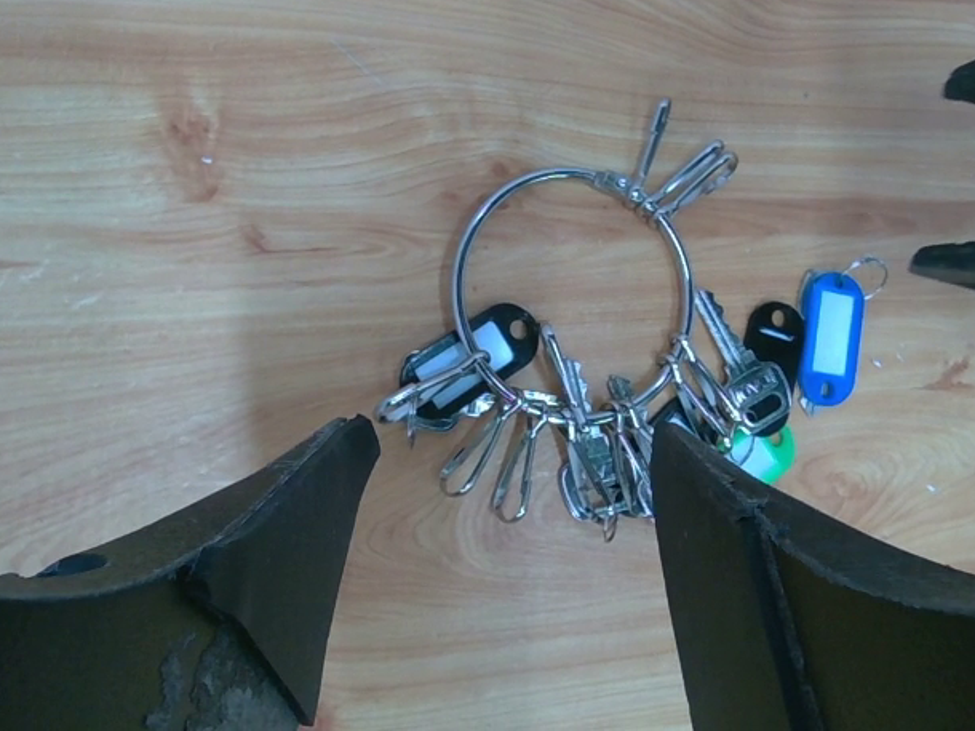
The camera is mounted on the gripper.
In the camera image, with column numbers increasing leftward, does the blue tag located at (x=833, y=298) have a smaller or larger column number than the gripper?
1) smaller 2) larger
1)
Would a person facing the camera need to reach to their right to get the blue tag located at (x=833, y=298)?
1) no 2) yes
1)
